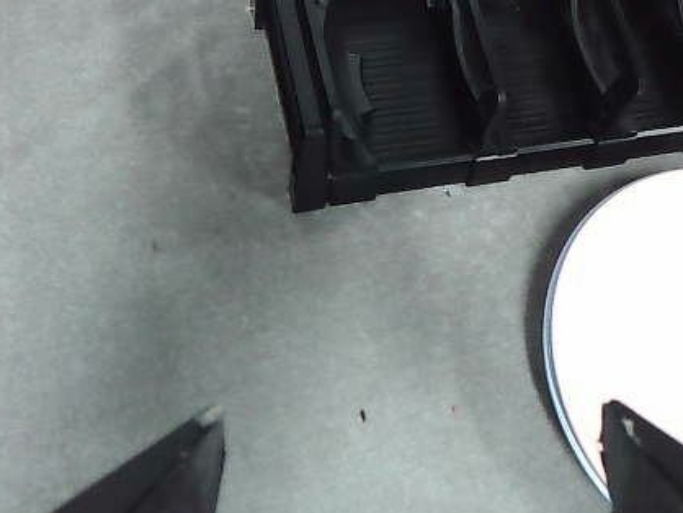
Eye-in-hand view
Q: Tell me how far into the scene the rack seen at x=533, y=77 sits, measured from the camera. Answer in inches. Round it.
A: around 16in
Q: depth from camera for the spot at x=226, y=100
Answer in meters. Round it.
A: around 0.38m
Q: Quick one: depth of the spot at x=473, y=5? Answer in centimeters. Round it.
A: around 33cm
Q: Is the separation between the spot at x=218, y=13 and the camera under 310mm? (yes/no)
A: no
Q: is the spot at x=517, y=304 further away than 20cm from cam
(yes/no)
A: yes
